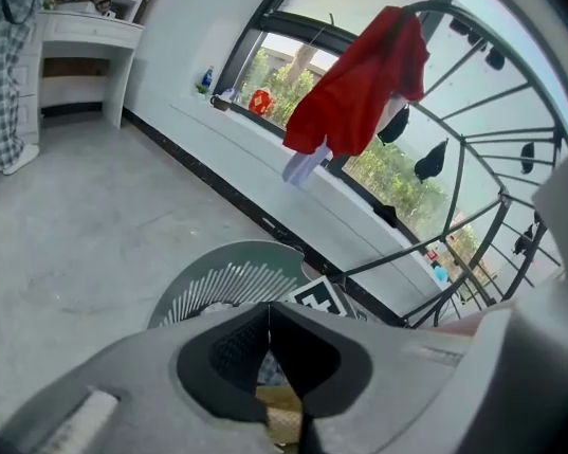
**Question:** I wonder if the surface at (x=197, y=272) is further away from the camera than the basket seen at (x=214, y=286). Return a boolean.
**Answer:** False

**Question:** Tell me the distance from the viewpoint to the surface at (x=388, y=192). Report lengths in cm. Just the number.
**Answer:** 90.8

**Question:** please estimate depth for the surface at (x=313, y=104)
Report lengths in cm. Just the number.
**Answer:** 26.6

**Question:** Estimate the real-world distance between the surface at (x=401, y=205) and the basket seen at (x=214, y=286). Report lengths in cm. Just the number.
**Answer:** 111.8

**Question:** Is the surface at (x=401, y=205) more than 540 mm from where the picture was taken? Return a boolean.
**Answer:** True

